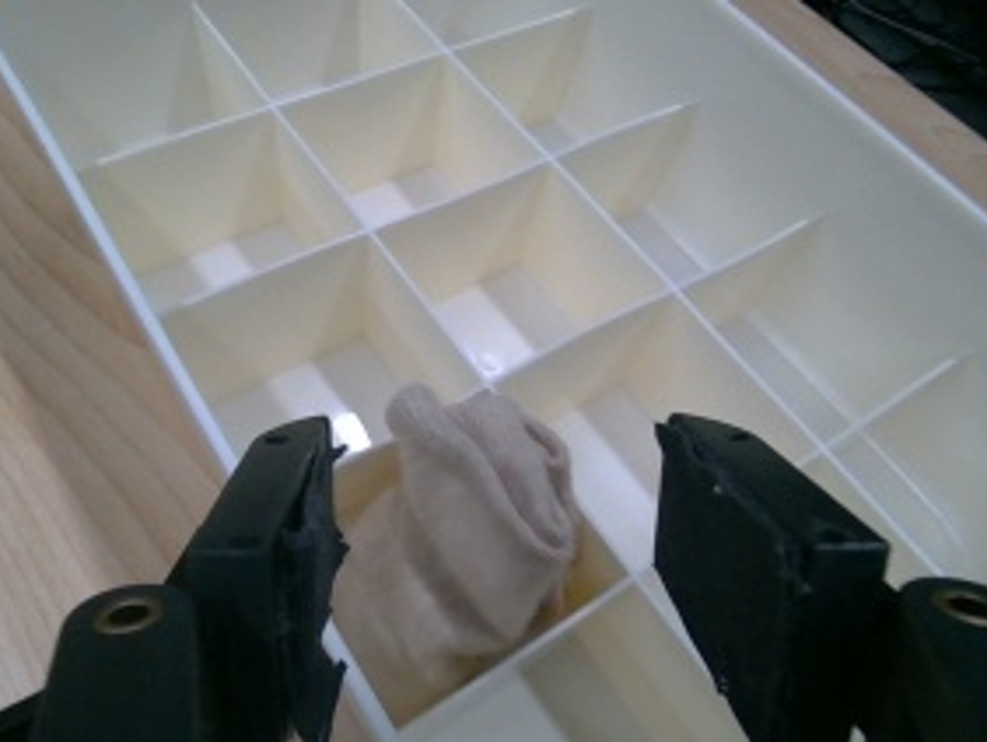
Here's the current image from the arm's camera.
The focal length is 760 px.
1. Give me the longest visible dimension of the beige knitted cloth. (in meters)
around 0.075 m
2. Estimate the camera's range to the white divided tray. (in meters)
around 0.240 m
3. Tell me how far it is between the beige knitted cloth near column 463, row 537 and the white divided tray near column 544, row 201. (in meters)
around 0.129 m
